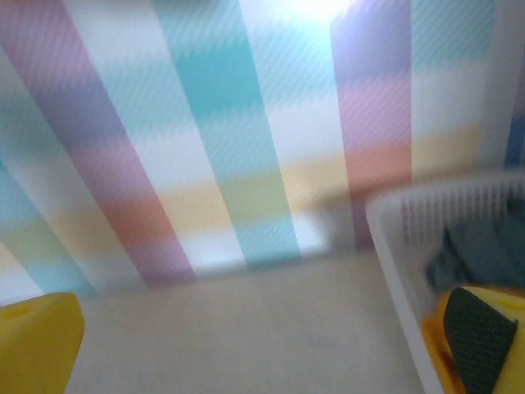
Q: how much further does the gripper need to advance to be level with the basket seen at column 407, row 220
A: About 337 mm along the axis.
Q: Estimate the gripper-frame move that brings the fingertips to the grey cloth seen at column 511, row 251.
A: Move 283 mm to the right, 189 mm down and 261 mm forward.
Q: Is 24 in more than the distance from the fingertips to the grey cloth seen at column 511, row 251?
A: yes
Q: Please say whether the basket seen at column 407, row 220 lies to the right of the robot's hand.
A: yes
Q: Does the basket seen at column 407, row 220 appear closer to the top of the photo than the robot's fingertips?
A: Yes.
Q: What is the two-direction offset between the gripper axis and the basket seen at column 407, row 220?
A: The in-plane displacement from the gripper axis to the basket seen at column 407, row 220 amounts to 195 mm to the right and 199 mm down.
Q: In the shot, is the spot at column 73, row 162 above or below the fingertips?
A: In the shot, the spot at column 73, row 162 is above the fingertips.
